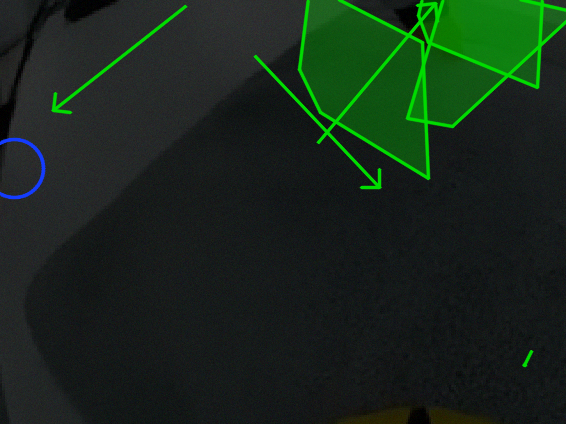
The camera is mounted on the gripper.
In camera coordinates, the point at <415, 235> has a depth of 15.2 centimeters.
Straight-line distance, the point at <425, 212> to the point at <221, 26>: 25.5 centimeters.
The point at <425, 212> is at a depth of 15.8 centimeters.
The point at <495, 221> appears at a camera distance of 14.7 centimeters.
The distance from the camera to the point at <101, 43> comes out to 38.1 centimeters.
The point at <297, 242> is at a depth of 16.3 centimeters.
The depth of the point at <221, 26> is 32.3 centimeters.
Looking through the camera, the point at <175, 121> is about 24.3 centimeters away.
